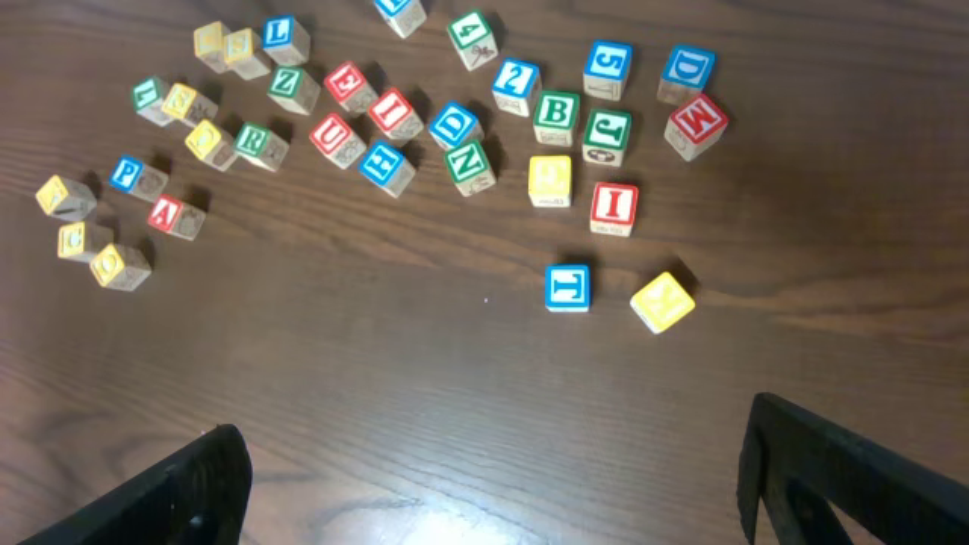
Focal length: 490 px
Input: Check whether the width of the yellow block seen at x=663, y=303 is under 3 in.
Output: Yes.
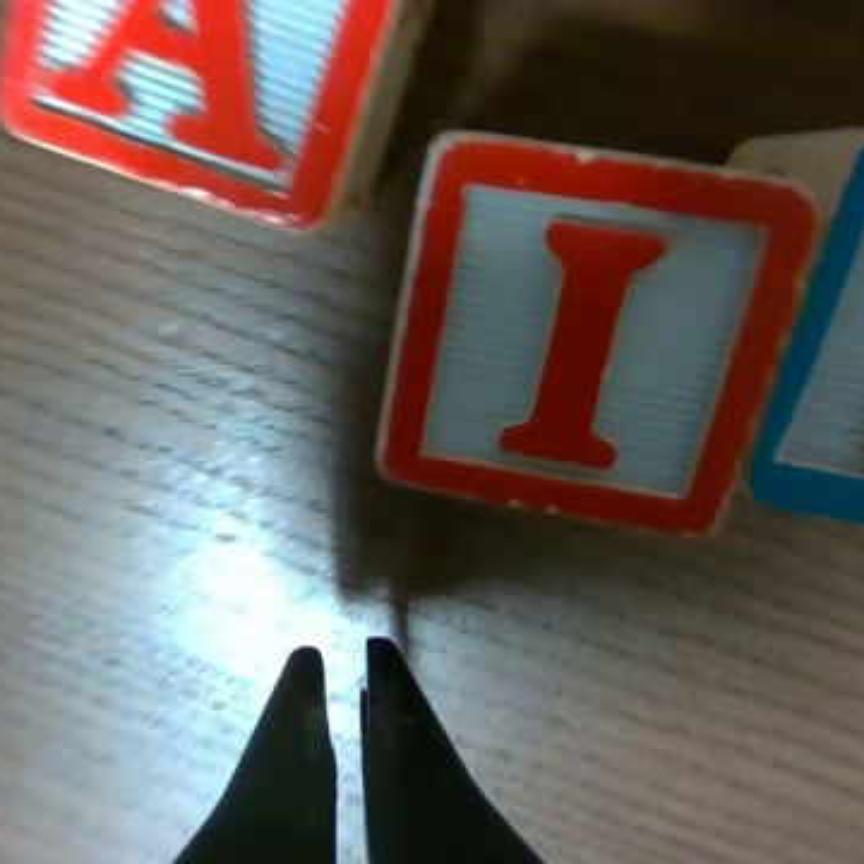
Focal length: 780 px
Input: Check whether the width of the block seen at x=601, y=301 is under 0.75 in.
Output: No.
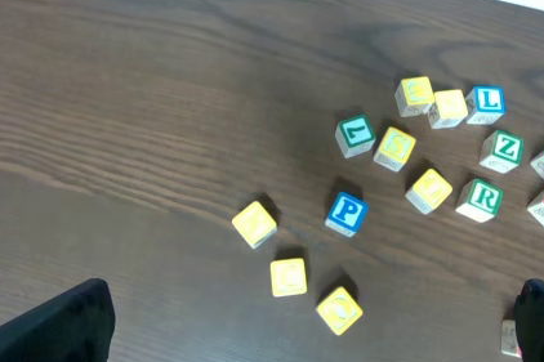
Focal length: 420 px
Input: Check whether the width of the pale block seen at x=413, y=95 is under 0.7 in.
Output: No.
